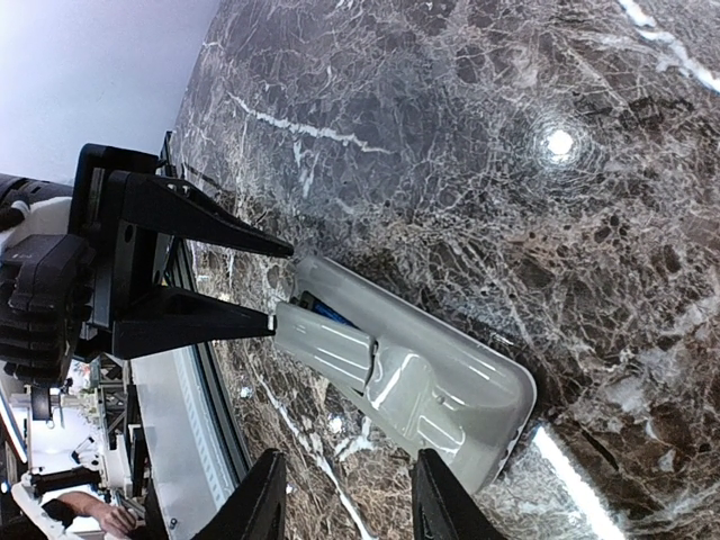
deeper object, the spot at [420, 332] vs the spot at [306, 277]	the spot at [306, 277]
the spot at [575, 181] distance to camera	10.4 cm
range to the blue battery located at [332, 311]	16.2 cm
